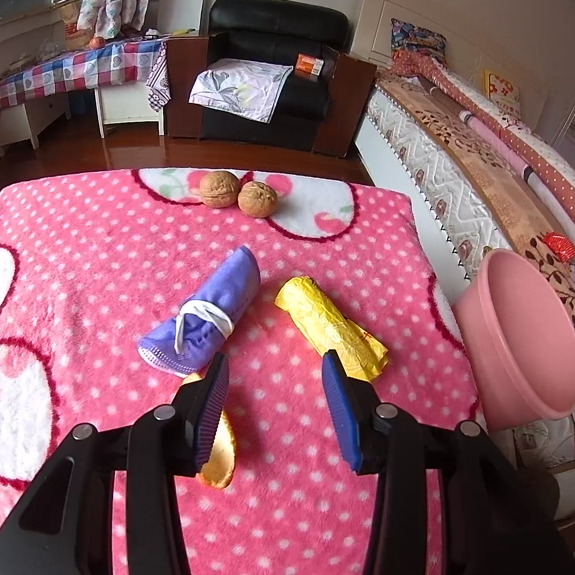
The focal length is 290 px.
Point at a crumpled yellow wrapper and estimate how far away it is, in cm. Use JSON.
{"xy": [328, 321], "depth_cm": 19.0}
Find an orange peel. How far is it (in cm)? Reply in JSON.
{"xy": [220, 455], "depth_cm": 13.7}
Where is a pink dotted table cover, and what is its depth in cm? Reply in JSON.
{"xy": [95, 270], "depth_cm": 20.2}
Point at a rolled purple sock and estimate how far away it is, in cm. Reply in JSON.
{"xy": [206, 311], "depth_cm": 17.4}
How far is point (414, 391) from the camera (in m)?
0.19
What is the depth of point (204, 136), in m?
1.21
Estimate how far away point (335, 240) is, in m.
0.27
